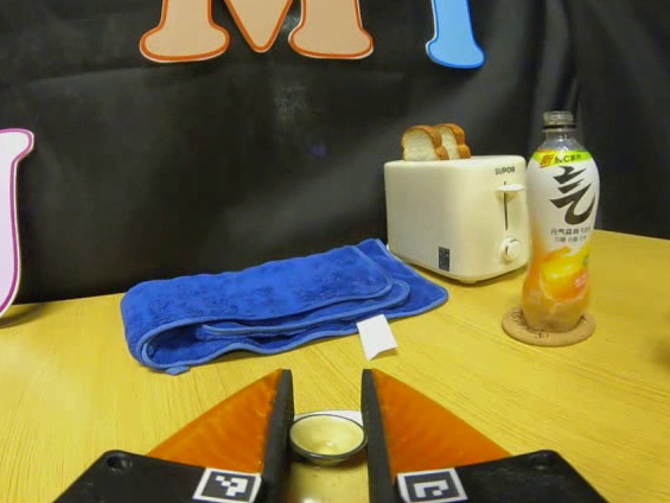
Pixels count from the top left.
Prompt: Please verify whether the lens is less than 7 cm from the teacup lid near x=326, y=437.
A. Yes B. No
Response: B

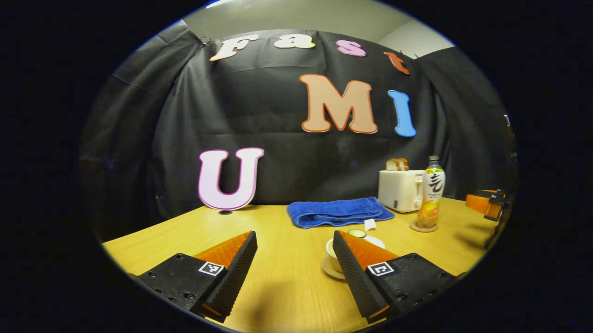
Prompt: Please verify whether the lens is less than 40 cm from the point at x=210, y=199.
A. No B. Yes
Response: A

